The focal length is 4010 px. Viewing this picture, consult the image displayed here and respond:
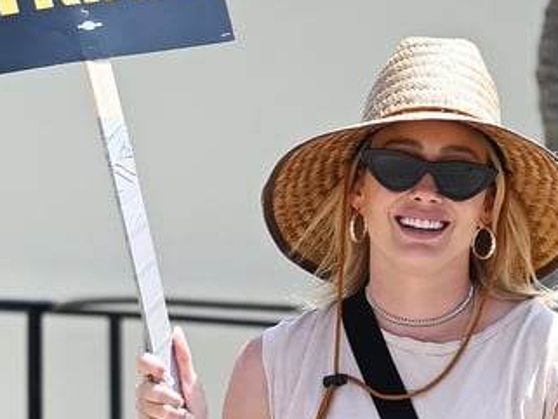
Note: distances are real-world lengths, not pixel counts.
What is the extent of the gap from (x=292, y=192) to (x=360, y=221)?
12.9 inches

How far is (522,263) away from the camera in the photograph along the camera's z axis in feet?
21.3

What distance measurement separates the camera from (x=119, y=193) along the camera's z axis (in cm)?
611

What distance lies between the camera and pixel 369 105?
21.2 ft

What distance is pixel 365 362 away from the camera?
6224 mm

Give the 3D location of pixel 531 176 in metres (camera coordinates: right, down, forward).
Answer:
(0.41, -0.05, 6.48)

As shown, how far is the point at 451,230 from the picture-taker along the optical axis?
6.17 meters

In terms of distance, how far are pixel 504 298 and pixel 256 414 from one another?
44cm

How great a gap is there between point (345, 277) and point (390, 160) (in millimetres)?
373

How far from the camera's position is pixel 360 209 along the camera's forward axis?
6.51m

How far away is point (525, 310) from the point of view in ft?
20.6

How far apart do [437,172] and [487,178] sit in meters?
0.09

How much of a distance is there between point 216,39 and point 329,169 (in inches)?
13.1

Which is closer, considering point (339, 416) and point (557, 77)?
point (339, 416)

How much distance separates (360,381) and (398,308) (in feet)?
0.55

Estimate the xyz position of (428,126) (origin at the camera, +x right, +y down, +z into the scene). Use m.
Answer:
(0.24, -0.13, 6.31)

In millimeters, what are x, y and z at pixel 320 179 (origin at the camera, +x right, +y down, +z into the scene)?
(71, -50, 6777)

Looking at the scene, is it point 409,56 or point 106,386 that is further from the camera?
point 106,386

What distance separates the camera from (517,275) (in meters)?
6.46

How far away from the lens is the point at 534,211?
21.7ft

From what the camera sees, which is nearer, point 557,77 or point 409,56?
point 409,56
